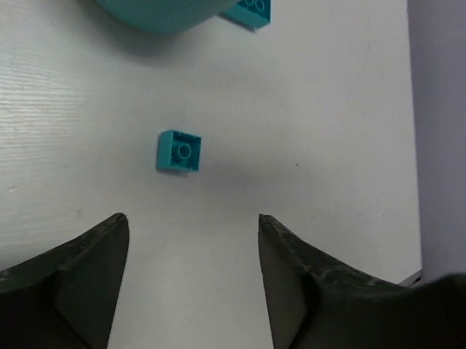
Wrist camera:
**Would turning the camera to the right make the round teal divided bowl seen at 153,3 drift toward the edge of the frame?**
Yes

**If every pixel's y were replaced by height minus y, which side would the round teal divided bowl seen at 153,3 land on, right or left?**
Left

